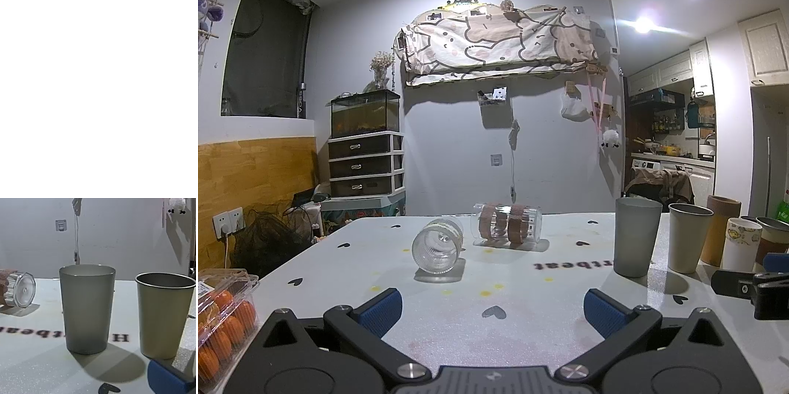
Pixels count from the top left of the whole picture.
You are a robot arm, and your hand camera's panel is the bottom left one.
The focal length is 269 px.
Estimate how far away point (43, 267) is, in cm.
142.0
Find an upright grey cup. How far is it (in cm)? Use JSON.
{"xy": [87, 309], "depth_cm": 34.5}
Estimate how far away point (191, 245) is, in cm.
124.2
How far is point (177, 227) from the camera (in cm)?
122.8
